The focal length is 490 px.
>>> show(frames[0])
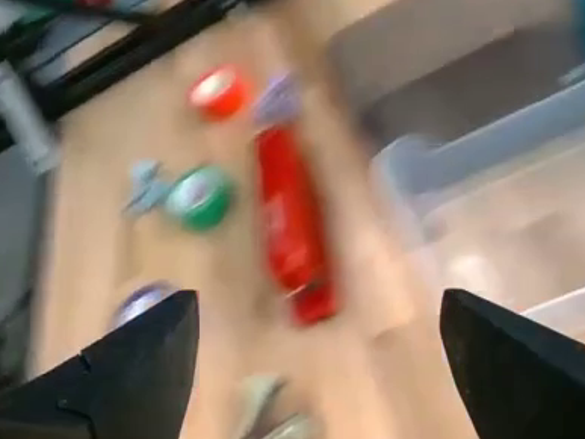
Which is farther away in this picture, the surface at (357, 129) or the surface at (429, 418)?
The surface at (357, 129).
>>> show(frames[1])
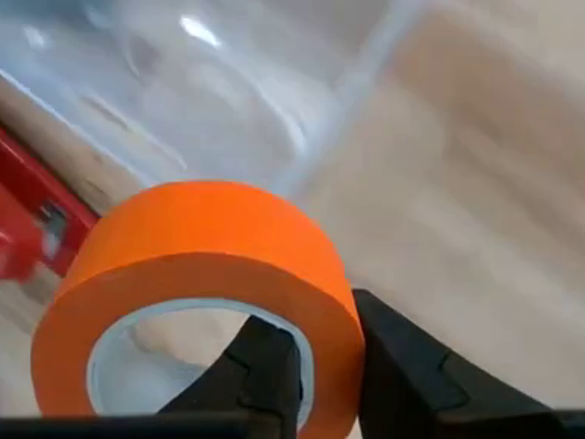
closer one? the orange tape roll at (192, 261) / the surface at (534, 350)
The orange tape roll at (192, 261).
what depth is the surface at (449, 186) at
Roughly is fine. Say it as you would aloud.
Twenty-one centimetres.
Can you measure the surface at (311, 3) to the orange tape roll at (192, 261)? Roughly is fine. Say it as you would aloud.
Eighteen centimetres.
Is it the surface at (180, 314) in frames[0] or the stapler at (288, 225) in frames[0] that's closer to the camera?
The surface at (180, 314) in frames[0].
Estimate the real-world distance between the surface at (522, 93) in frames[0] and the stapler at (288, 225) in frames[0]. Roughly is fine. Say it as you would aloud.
Twenty-two centimetres.
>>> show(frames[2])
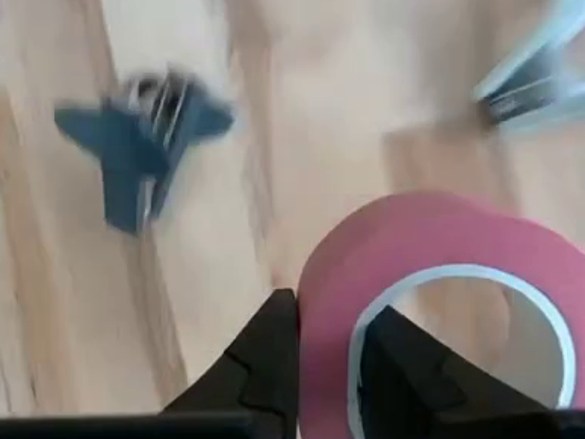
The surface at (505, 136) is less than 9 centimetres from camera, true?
Nope.
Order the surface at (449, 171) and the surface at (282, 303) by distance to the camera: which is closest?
The surface at (282, 303).
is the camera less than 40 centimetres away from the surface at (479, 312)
Yep.
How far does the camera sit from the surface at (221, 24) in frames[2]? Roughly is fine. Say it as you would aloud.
Seventeen centimetres.
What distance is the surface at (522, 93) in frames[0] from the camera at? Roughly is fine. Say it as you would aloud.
Forty centimetres.
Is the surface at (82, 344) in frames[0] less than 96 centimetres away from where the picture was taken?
Yep.
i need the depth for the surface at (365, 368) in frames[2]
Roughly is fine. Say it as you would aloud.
Nine centimetres.
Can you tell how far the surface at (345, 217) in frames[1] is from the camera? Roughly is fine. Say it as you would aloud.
Twenty-three centimetres.
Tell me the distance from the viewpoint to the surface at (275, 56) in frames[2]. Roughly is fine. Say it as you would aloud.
Seventeen centimetres.
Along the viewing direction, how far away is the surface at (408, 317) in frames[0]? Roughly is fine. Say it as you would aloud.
Thirty-five centimetres.
